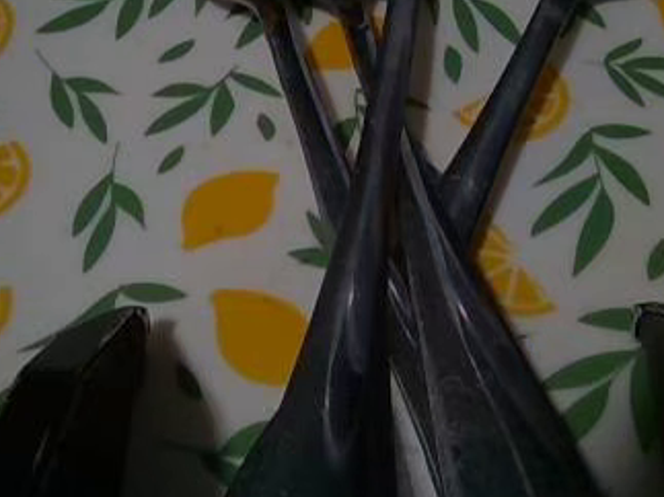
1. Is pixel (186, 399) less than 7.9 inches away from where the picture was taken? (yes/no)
yes
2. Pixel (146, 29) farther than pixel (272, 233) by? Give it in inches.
0.8
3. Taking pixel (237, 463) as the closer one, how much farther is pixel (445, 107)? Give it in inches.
1.1
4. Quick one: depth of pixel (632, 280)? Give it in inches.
4.7
